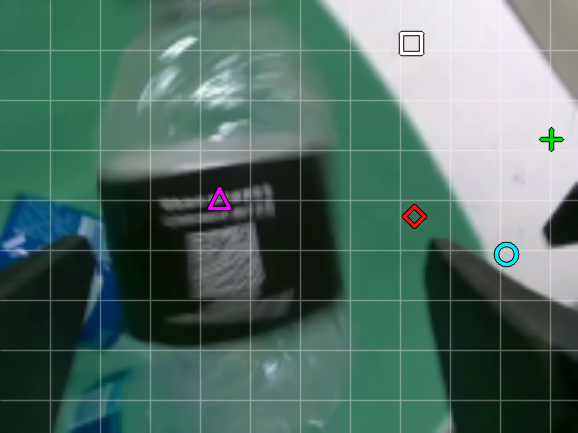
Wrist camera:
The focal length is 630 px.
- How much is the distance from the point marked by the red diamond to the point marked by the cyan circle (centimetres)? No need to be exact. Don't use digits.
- thirty-six centimetres
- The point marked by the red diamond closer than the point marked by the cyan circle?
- yes
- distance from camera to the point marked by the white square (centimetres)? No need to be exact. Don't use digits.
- sixty-two centimetres
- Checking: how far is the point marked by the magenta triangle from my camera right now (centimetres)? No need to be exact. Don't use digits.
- fourteen centimetres
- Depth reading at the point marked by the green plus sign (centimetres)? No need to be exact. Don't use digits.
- sixty-six centimetres
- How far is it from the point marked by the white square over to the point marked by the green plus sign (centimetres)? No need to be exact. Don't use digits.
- nineteen centimetres
